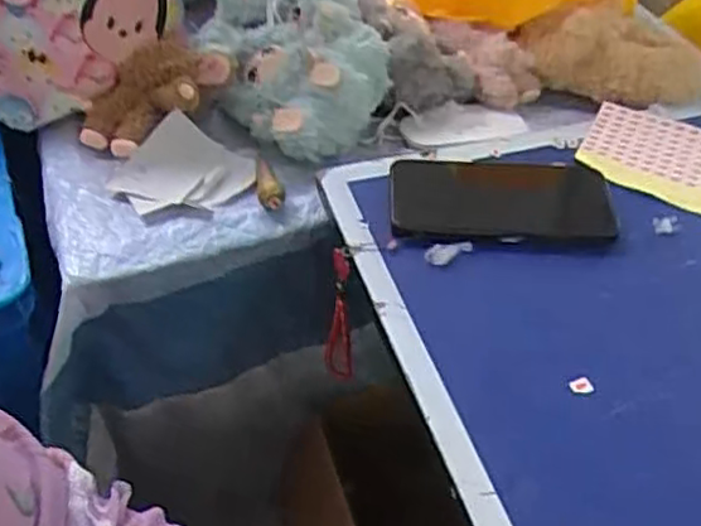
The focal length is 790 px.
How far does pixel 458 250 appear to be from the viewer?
0.553 metres

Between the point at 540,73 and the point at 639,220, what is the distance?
19.8 centimetres

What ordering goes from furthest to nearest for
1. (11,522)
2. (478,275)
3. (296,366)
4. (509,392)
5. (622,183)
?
(296,366) > (622,183) > (478,275) > (509,392) > (11,522)

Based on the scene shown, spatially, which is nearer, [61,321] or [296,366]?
[61,321]

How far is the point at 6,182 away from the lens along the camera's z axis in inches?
25.19

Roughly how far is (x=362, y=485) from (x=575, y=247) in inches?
19.44

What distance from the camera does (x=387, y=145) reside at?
0.673 meters

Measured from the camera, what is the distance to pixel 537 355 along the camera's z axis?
0.497m

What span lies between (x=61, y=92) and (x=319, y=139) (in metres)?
0.216

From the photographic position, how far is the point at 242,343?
0.650 meters

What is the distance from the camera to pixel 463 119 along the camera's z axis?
2.288 ft

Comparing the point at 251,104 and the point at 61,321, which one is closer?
the point at 61,321

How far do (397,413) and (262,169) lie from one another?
14.63 inches

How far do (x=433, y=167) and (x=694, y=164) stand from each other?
21.9cm

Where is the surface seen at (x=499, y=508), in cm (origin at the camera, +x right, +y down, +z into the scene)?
(8.1, 13.3, 42.5)

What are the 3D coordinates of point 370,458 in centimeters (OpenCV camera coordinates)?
(2.3, 22.9, 92.2)

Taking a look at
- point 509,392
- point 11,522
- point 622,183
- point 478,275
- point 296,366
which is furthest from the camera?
point 296,366

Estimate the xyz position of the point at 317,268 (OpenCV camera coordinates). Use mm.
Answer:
(-27, 4, 631)

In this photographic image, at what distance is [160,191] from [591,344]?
0.337 m

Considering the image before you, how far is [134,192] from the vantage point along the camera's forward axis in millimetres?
608

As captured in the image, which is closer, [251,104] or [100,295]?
[100,295]

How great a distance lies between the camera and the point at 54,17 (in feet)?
2.019

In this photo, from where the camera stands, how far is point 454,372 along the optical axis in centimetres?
49.5
